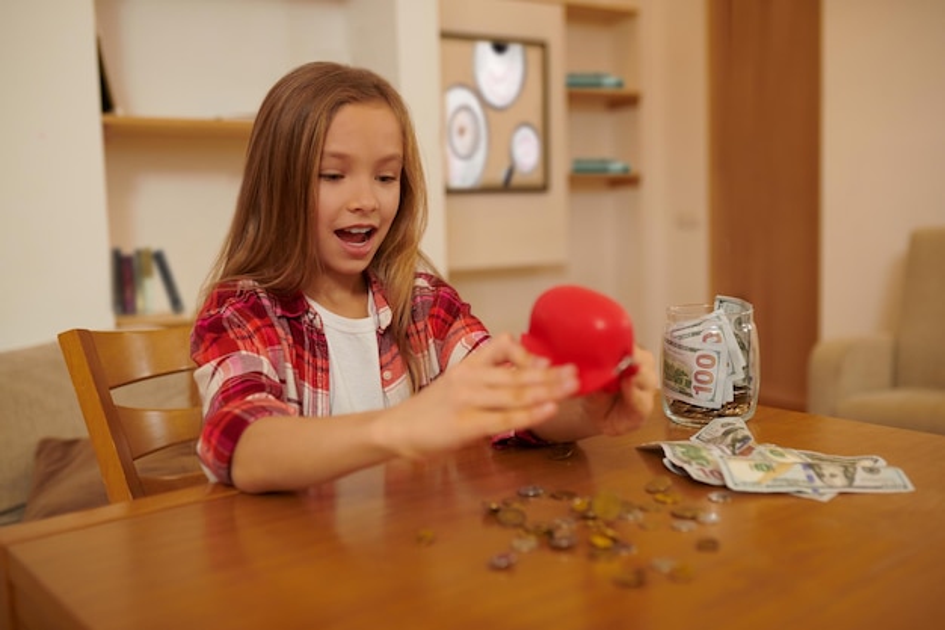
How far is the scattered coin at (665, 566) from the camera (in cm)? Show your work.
Endpoints: (650, 561), (676, 569)
Actual size ≈ 2.0 cm
Apparent size = sqrt((676 - 650)^2 + (569 - 561)^2) = 27 px
Focal length ≈ 900 px
Depth = focal length * actual size / apparent size = 900 * 2.0 / 27 = 66.7 cm
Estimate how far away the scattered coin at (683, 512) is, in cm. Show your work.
Endpoints: (669, 510), (700, 513)
Actual size ≈ 2.8 cm
Apparent size = sqrt((700 - 669)^2 + (513 - 510)^2) = 31 px
Depth = focal length * actual size / apparent size = 900 * 2.8 / 31 = 81.3 cm
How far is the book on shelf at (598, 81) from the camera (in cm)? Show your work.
Endpoints: (566, 80), (623, 80)
Actual size ≈ 29.3 cm
Apparent size = 623 - 566 = 57 px
Depth = focal length * actual size / apparent size = 900 * 29.3 / 57 = 462.6 cm
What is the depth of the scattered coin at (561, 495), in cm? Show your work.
Endpoints: (549, 494), (577, 496)
Actual size ≈ 2.7 cm
Apparent size = sqrt((577 - 549)^2 + (496 - 494)^2) = 28 px
Depth = focal length * actual size / apparent size = 900 * 2.7 / 28 = 86.8 cm
